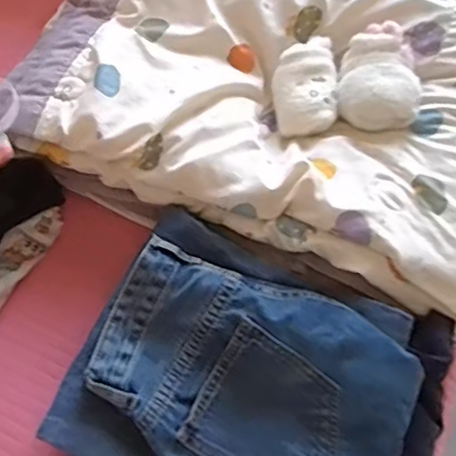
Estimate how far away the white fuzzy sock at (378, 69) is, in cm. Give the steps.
Endpoints: (377, 23), (377, 132)
Physical size ≈ 12.1 cm
Apparent size = 132 - 23 = 109 px
Focal length ≈ 600 px
Depth = focal length × physical size / apparent size = 600 × 12.1 / 109 = 66.6 cm
